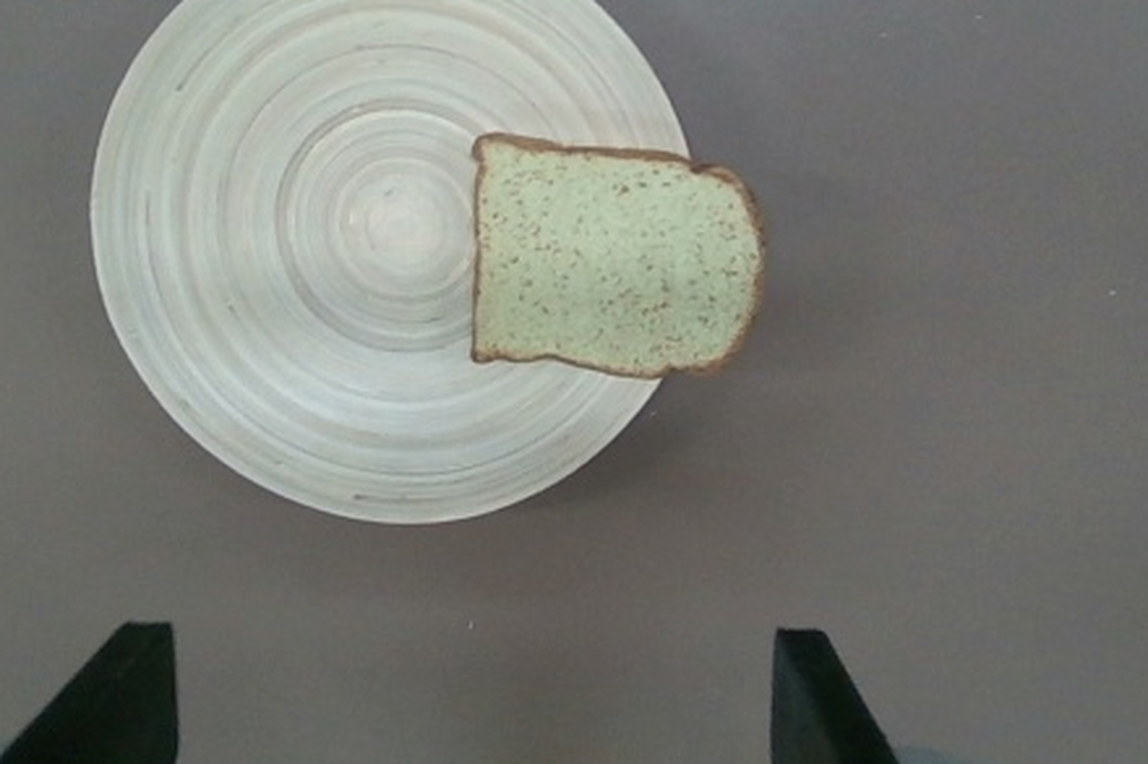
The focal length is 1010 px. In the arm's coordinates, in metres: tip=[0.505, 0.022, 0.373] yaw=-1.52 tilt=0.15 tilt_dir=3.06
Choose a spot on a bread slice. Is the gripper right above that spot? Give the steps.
Bread slice: pixel (619, 256)
Spot straight below the gripper: (534, 233)
Gap right in the picture ≈ 0.041 m
Gap up in the picture ≈ -0.010 m
Picture right, in the arm's axes = (cos(yaw), sin(yaw)) = (cos(-1.52), sin(-1.52)) = (0.051, -0.999)
Picture up, in the arm's axes = (-sin(yaw), cos(yaw)) = (0.999, 0.051)
Move = gap right × picture right + gap up × picture up = 0.041 × (0.051, -0.999) + (-0.010) × (0.999, 0.051) = (-0.008, -0.041) m
Goal = tip + move = (0.505, 0.022) + (-0.008, -0.041) = (0.497, -0.019) m
Distance to move = √((-0.008)² + (-0.041)²) = 0.042 m
Lined up (within 0.02 m)? 0.042 ≥ 0.02, so no
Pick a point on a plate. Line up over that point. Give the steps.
Plate: pixel (283, 165)
Spot straight below the gripper: (534, 233)
Gap right in the picture ≈ -0.129 m
Gap up in the picture ≈ 0.032 m
Picture right, in the arm's axes = (cos(yaw), sin(yaw)) = (cos(-1.52), sin(-1.52)) = (0.051, -0.999)
Picture up, in the arm's axes = (-sin(yaw), cos(yaw)) = (0.999, 0.051)
Move = gap right × picture right + gap up × picture up = -0.129 × (0.051, -0.999) + 0.032 × (0.999, 0.051) = (0.025, 0.131) m
Goal = tip + move = (0.505, 0.022) + (0.025, 0.131) = (0.530, 0.153) m
Distance to move = √(0.025² + 0.131²) = 0.133 m
Lined up before the move (within 0.02 m)? 0.133 ≥ 0.02, so no
